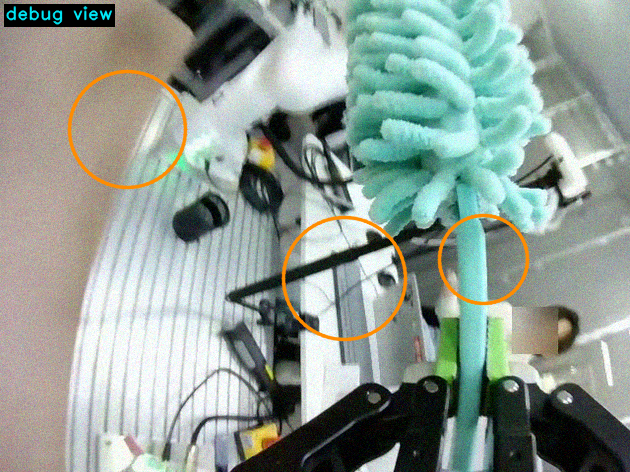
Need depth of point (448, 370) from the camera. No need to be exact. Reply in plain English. Approximately 11 cm.
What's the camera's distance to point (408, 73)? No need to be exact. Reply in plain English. Roughly 13 cm.
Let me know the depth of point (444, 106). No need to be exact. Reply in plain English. The depth is 13 cm.
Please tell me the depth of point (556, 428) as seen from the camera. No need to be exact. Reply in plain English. The camera is 8 cm from point (556, 428).
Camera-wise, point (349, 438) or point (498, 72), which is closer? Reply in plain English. I'd say point (349, 438).
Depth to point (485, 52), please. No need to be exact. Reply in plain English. 13 cm or so.
